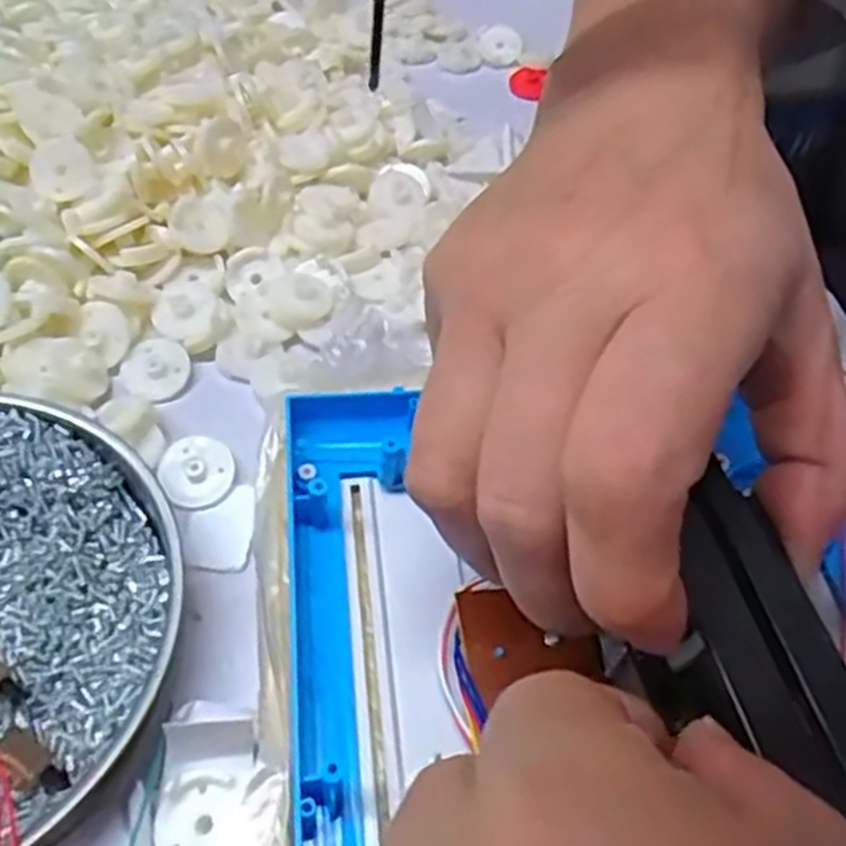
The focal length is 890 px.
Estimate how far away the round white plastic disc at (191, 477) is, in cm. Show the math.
Edges: (156, 472), (236, 472)
Actual size ≈ 2.5 cm
Size in pixels = 236 - 156 = 80 px
Distance from the camera = focal length × actual size / size in pixels = 890 × 2.5 / 80 = 27.8 cm
